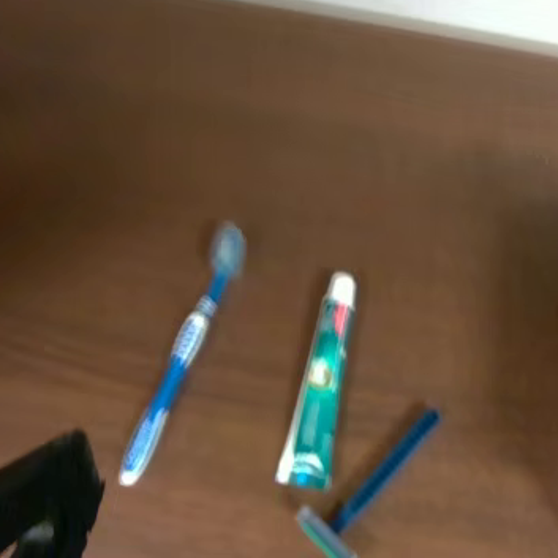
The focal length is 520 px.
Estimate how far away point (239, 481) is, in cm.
32.6
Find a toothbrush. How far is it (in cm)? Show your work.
Position in the image: (229, 242)
Endpoints: (132, 484), (237, 228)
Apparent size = sqrt((237 - 132)**2 + (484 - 228)**2) = 277 px
Physical size ~ 18.5 cm
Distance = focal length * physical size / apparent size = 520 * 18.5 / 277 = 34.7 cm
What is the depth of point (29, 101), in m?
0.449
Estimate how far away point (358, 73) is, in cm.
49.8
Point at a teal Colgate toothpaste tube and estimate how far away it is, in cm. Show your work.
Position in the image: (307, 456)
Endpoints: (301, 485), (353, 278)
Apparent size = sqrt((353 - 301)**2 + (485 - 278)**2) = 213 px
Physical size ~ 14.4 cm
Distance = focal length * physical size / apparent size = 520 * 14.4 / 213 = 35.2 cm
